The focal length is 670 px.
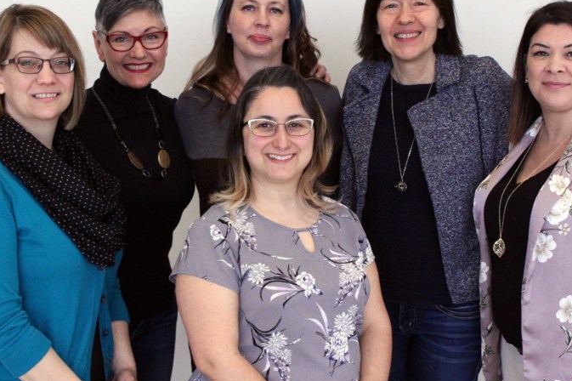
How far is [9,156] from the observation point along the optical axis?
161 centimetres

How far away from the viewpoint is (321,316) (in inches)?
64.1

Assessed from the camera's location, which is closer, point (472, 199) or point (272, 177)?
point (272, 177)

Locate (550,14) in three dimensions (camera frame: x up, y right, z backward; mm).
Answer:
(497, 745, -1868)

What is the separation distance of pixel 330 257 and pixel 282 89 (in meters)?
0.45

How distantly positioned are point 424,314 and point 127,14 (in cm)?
133

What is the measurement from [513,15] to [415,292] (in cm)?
145

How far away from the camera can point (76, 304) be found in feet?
5.52

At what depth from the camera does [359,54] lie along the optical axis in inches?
91.7

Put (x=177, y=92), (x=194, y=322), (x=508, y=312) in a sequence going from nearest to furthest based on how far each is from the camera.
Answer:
(x=194, y=322) < (x=508, y=312) < (x=177, y=92)

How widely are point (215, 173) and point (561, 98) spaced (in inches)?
42.7

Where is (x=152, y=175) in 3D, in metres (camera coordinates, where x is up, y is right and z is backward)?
(0.05, -0.42, -2.13)

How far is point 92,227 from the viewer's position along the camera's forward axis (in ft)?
5.52

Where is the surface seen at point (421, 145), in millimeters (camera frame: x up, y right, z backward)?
(137, 416, -2061)

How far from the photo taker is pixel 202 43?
3.19 m

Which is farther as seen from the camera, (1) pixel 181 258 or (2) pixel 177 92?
(2) pixel 177 92

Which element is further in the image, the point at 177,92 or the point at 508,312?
the point at 177,92

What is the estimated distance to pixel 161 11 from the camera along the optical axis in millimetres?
2200

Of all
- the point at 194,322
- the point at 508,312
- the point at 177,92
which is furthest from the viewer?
the point at 177,92

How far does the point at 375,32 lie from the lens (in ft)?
7.39

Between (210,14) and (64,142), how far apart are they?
4.95 ft

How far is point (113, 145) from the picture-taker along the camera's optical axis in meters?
2.11

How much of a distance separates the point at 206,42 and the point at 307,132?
5.25 ft
